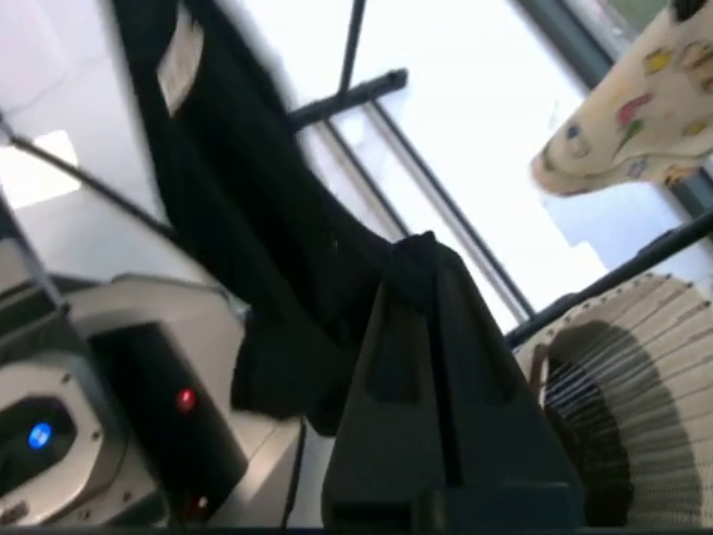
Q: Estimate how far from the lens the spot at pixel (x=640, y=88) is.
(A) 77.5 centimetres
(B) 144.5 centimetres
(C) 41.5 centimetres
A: C
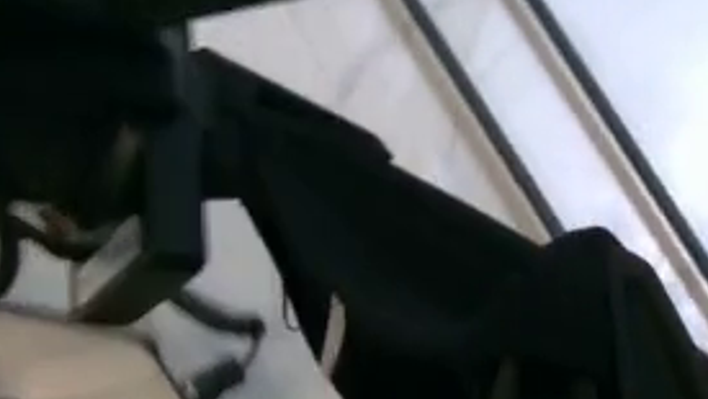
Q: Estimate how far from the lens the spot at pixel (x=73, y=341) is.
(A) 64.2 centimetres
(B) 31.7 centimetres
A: A
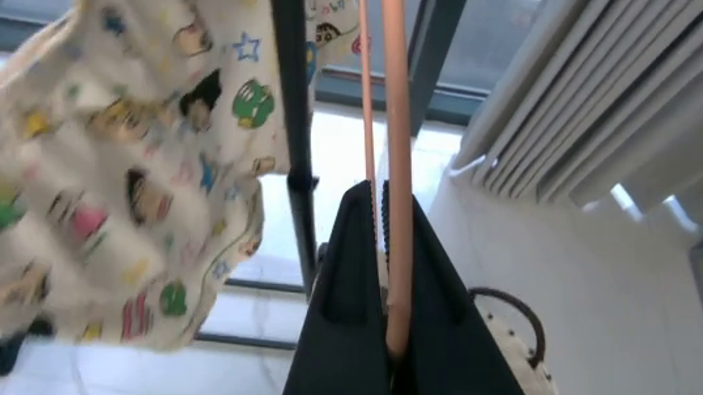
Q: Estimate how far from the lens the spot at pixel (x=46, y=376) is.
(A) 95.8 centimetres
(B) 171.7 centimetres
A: A
